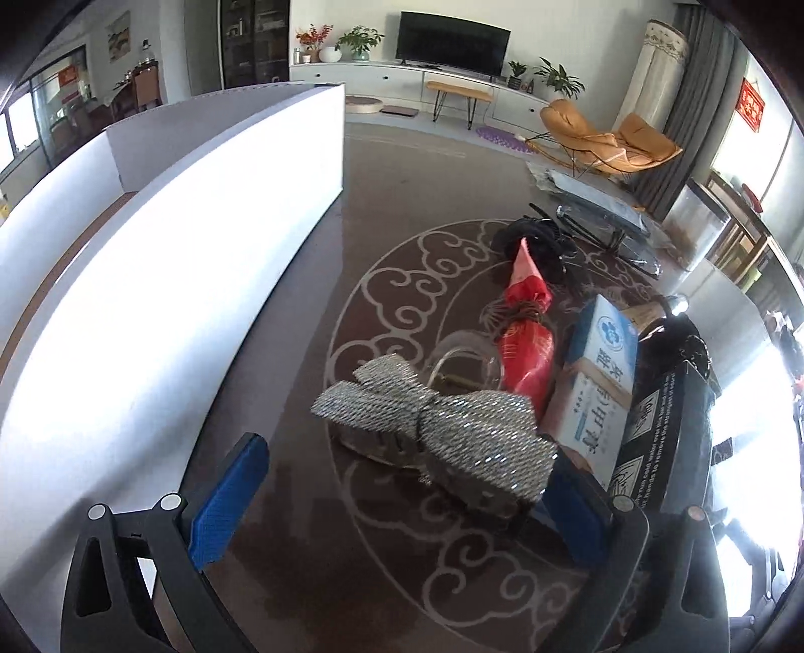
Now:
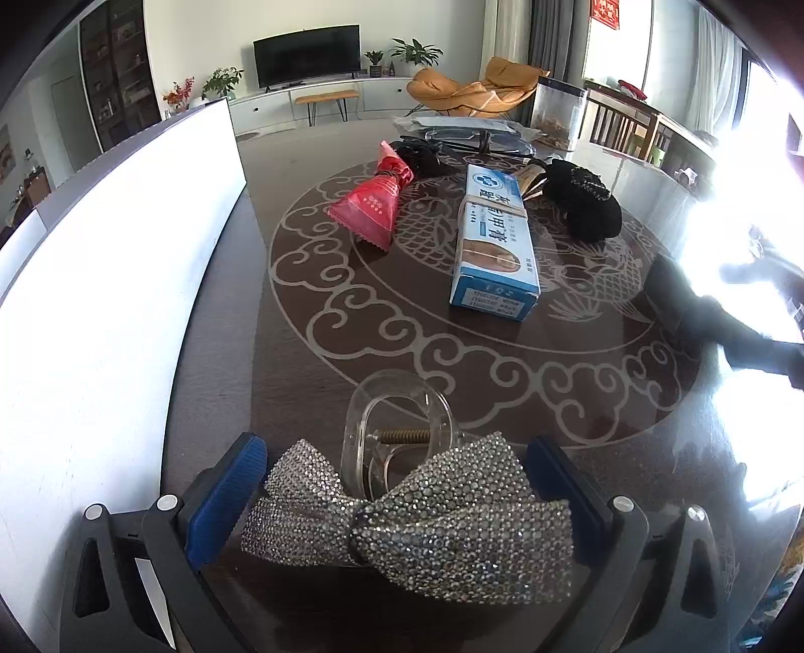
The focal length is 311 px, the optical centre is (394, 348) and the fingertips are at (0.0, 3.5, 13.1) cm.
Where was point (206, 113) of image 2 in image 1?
[323, 96]
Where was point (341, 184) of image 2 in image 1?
[449, 247]
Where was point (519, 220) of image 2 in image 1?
[619, 414]
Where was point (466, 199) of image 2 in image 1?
[580, 365]
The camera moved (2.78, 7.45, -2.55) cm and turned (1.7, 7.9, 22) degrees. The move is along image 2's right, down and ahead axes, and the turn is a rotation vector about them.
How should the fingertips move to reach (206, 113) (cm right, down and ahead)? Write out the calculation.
Match in image 1: (323, 96)
Lens distortion: too large to triangulate
Depth by eye ≈ 15.3 cm
Right of the camera ≈ -14.5 cm
Down from the camera ≈ -18.2 cm
From the fingertips = (right, down, depth) − fingertips = (-14.5, -18.2, 15.3) − (0.0, 3.5, 13.1) = (-14.5, -21.7, 2.2) cm
Would closing now pinch that exact spot? no
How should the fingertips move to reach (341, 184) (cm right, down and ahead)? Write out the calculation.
Match in image 1: (449, 247)
Lens distortion: too large to triangulate
Depth by eye ≈ 24.5 cm
Right of the camera ≈ -4.7 cm
Down from the camera ≈ -14.6 cm
From the fingertips = (right, down, depth) − fingertips = (-4.7, -14.6, 24.5) − (0.0, 3.5, 13.1) = (-4.7, -18.1, 11.4) cm
Would closing now pinch that exact spot? no
